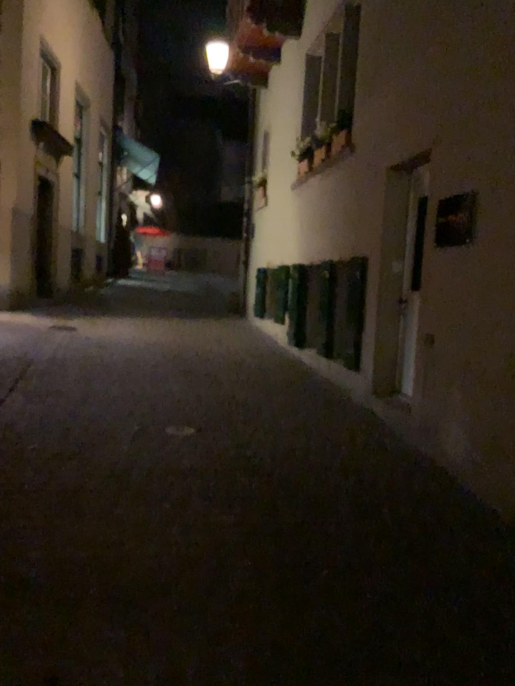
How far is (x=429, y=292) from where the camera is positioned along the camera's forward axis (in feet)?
15.2

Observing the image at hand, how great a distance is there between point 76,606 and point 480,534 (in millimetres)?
1815

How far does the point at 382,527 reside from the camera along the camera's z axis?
316cm

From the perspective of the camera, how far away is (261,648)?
2153 millimetres

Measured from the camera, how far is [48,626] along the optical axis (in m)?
2.20

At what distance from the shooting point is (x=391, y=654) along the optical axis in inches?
84.9

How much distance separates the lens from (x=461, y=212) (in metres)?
4.05

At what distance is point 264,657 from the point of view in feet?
6.90

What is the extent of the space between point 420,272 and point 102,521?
9.37ft

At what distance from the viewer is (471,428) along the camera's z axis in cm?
388

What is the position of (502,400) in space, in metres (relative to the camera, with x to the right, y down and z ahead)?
(1.29, 0.30, 3.60)

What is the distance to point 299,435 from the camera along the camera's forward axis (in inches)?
181

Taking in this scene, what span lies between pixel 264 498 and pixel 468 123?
8.10 feet

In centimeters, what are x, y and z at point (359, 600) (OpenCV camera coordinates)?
(37, 94, 248)

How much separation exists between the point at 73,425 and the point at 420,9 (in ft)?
12.2

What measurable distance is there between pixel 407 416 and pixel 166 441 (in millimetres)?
1749

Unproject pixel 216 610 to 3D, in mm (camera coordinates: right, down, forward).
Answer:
(-142, 934, 2360)

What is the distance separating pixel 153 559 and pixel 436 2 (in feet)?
12.9
